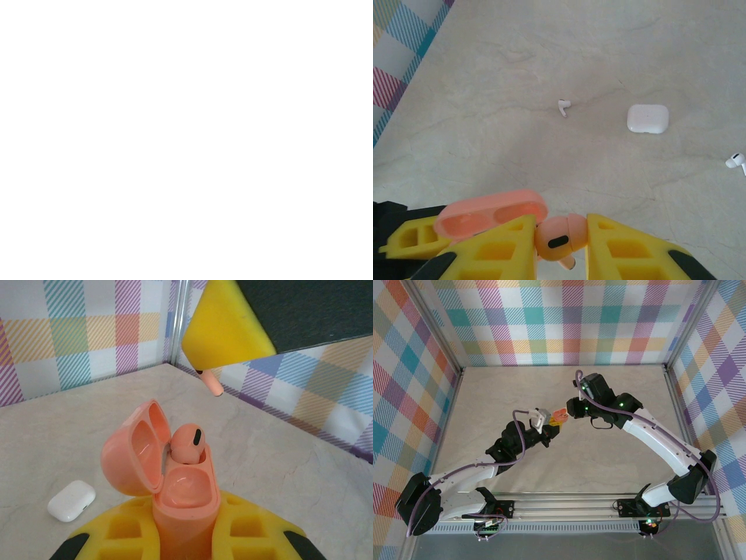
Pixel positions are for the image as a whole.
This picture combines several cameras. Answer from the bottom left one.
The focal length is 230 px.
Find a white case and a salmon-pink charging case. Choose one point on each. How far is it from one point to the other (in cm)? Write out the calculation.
White case: at (71, 501), depth ≈ 31.4 cm
Salmon-pink charging case: at (185, 497), depth ≈ 7.3 cm
Gap in the image plane ≈ 17.7 cm
Depth gap = 31.4 − 7.3 = 24.1 cm
Total distance = √(gap in the image plane² + depth gap²) = √(17.7² + 24.1²) = 29.9 cm
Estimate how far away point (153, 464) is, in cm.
7.6
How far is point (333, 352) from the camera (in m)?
0.570
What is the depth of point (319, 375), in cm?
60.8
